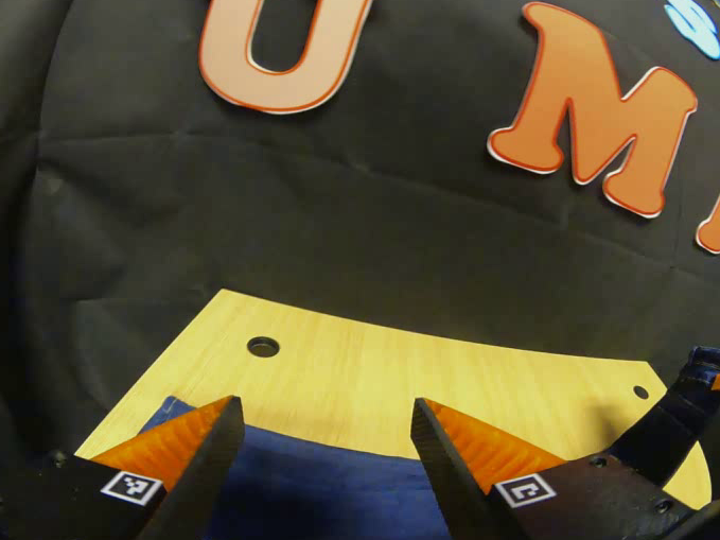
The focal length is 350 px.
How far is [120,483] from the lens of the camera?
58 millimetres

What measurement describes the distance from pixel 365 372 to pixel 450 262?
0.845ft

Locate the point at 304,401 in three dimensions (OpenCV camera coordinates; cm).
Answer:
(-7.4, 21.0, 43.9)

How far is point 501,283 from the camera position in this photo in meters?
0.595

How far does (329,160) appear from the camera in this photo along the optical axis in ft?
1.600

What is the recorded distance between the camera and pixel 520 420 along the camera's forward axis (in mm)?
465

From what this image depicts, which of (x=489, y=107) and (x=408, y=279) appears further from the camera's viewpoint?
(x=408, y=279)

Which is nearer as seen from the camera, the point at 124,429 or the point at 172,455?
the point at 172,455

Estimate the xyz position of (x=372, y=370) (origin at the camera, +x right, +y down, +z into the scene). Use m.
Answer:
(0.023, 0.189, 0.539)

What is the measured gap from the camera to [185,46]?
15.02 inches

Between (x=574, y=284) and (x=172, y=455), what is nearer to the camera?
(x=172, y=455)

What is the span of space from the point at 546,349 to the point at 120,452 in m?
0.808

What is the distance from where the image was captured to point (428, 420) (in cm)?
13.2

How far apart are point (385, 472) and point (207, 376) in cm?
29.6

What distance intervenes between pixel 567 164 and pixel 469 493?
539mm

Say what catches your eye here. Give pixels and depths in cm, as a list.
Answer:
- jeans (320, 510): 28.0 cm

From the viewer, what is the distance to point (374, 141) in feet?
1.538

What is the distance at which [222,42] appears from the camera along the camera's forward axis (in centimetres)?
37.6
